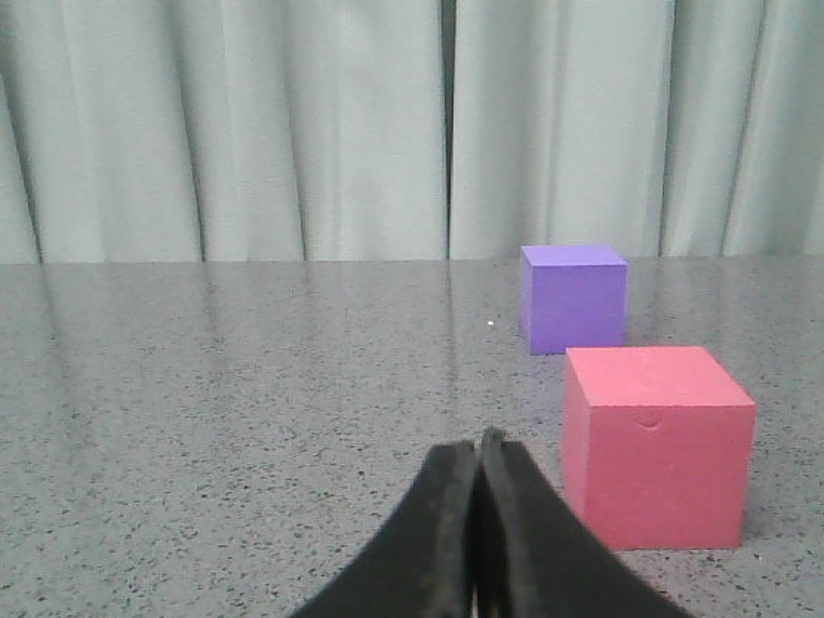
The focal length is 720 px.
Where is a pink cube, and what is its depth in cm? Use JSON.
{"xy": [657, 418], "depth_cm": 25.9}
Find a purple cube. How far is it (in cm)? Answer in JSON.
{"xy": [571, 285], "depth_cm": 45.6}
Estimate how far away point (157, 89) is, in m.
0.67
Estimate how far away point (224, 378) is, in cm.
44.0
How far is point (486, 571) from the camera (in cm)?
9.9
